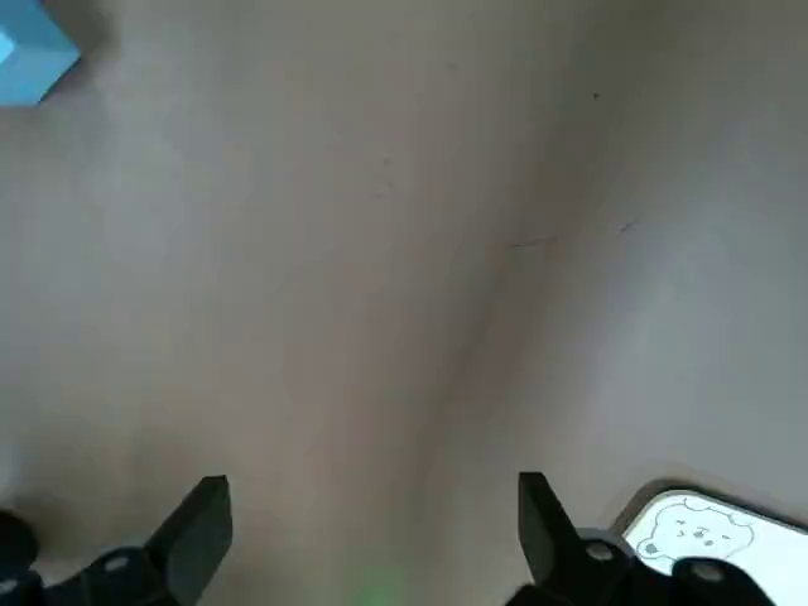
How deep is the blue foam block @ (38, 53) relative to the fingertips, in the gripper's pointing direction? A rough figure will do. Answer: About 8 inches along the axis.
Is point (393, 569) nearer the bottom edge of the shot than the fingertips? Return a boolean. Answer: True.
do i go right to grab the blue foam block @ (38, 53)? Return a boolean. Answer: False
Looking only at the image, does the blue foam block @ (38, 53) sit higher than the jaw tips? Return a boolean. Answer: True.
